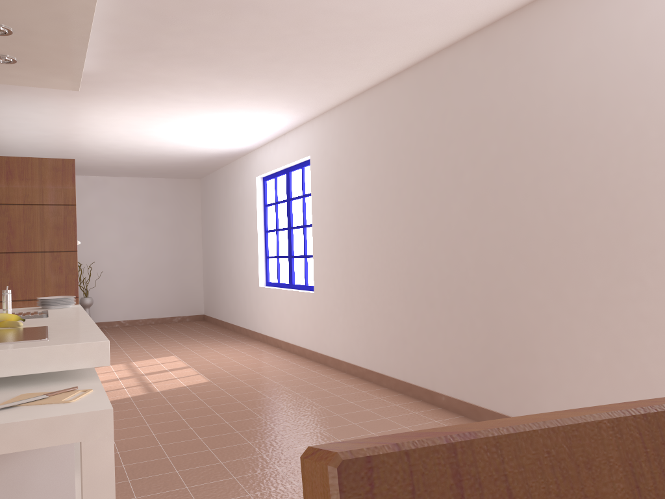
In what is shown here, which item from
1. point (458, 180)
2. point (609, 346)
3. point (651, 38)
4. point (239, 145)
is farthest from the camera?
point (239, 145)

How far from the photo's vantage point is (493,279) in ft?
11.8

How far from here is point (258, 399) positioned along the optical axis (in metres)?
4.46

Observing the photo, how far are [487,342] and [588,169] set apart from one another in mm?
1263

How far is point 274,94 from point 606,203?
302 centimetres

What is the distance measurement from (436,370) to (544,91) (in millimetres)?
2032

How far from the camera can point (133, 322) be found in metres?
9.66

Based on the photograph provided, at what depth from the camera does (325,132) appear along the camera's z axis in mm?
5673

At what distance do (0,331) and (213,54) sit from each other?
2258 millimetres

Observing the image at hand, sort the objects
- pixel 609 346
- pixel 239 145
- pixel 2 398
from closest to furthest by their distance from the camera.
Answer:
pixel 2 398, pixel 609 346, pixel 239 145

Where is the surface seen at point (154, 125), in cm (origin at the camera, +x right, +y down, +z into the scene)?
(-185, -129, 596)

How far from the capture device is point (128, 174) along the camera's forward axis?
9.38 meters

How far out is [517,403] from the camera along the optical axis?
3.43 metres

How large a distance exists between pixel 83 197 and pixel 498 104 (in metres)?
7.74

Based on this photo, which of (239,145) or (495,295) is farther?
(239,145)

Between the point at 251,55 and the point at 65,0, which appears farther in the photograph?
the point at 251,55

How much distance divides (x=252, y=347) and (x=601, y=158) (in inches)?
196

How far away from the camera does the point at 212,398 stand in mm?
4540

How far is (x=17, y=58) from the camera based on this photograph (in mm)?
3500

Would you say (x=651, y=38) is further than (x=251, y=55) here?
No

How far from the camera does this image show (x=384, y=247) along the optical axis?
4727 millimetres

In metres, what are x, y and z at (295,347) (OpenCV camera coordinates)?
(-0.42, 1.10, 6.46)

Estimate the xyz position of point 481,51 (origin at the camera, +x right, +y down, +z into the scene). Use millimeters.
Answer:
(941, -1253, 3636)
